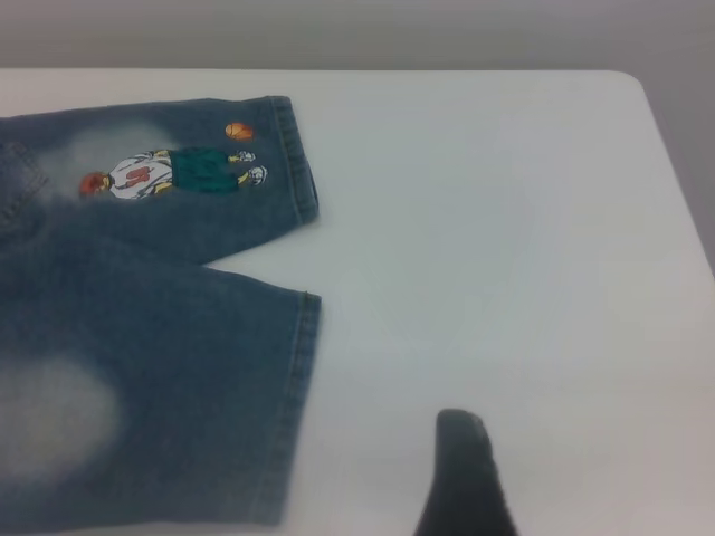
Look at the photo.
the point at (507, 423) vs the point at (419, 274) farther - The point at (419, 274)
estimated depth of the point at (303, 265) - 57.1 cm
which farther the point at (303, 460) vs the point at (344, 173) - The point at (344, 173)
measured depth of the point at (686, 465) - 45.6 cm
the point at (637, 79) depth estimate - 79.2 cm
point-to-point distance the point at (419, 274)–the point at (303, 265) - 9.8 cm
